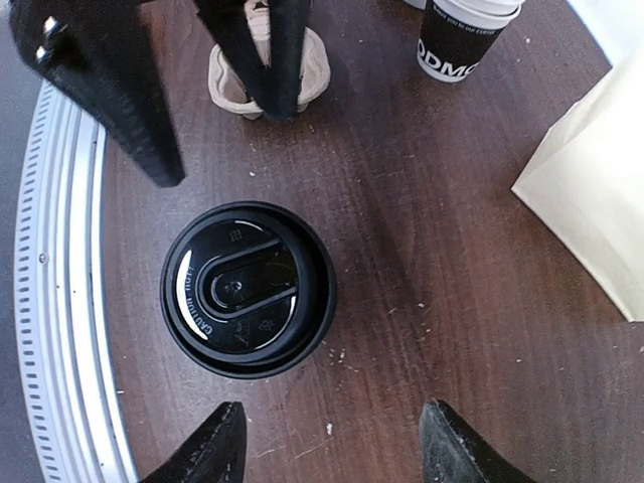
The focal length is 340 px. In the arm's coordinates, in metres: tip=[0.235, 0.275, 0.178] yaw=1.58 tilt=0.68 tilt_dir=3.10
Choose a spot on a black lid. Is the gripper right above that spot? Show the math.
Black lid: at (249, 277)
Spot straight below the gripper: (324, 366)
Gap right in the picture ≈ -0.035 m
Gap up in the picture ≈ 0.052 m
Picture right, in the arm's axes = (cos(yaw), sin(yaw)) = (cos(1.58), sin(1.58)) = (-0.009, 1.000)
Picture up, in the arm's axes = (-sin(yaw), cos(yaw)) = (-1.000, -0.009)
Move = gap right × picture right + gap up × picture up = -0.035 × (-0.009, 1.000) + 0.052 × (-1.000, -0.009) = (-0.052, -0.035) m
New position = tip + move = (0.235, 0.275) + (-0.052, -0.035) = (0.183, 0.240) m
Distance to move = √((-0.052)² + (-0.035)²) = 0.063 m
Lined up (within 0.02 m)? 0.063 ≥ 0.02, so no
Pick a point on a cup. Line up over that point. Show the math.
Cup: at (459, 32)
Spot straight below the gripper: (324, 366)
Gap right in the picture ≈ 0.120 m
Gap up in the picture ≈ 0.263 m
Picture right, in the arm's axes = (cos(yaw), sin(yaw)) = (cos(1.58), sin(1.58)) = (-0.009, 1.000)
Picture up, in the arm's axes = (-sin(yaw), cos(yaw)) = (-1.000, -0.009)
Move = gap right × picture right + gap up × picture up = 0.120 × (-0.009, 1.000) + 0.263 × (-1.000, -0.009) = (-0.264, 0.118) m
New position = tip + move = (0.235, 0.275) + (-0.264, 0.118) = (-0.029, 0.393) m
Distance to move = √((-0.264)² + 0.118²) = 0.289 m
Lined up already (within 0.02 m)? 0.289 ≥ 0.02, so no
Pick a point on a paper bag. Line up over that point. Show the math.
Paper bag: at (582, 180)
Spot straight below the gripper: (324, 366)
Gap right in the picture ≈ 0.205 m
Gap up in the picture ≈ 0.126 m
Picture right, in the arm's axes = (cos(yaw), sin(yaw)) = (cos(1.58), sin(1.58)) = (-0.009, 1.000)
Picture up, in the arm's axes = (-sin(yaw), cos(yaw)) = (-1.000, -0.009)
Move = gap right × picture right + gap up × picture up = 0.205 × (-0.009, 1.000) + 0.126 × (-1.000, -0.009) = (-0.128, 0.204) m
New position = tip + move = (0.235, 0.275) + (-0.128, 0.204) = (0.107, 0.479) m
Distance to move = √((-0.128)² + 0.204²) = 0.241 m
Lined up already (within 0.02 m)? 0.241 ≥ 0.02, so no
